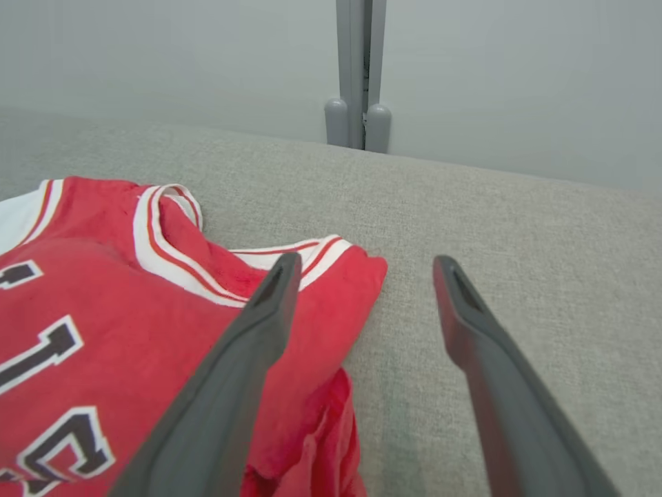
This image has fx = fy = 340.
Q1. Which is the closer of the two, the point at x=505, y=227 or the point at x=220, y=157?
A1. point at x=505, y=227

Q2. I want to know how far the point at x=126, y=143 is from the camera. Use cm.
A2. 30.6

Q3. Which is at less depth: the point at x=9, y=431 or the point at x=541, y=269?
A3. point at x=9, y=431

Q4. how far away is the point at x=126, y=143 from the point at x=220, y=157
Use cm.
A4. 8.8

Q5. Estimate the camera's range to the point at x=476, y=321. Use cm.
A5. 7.7

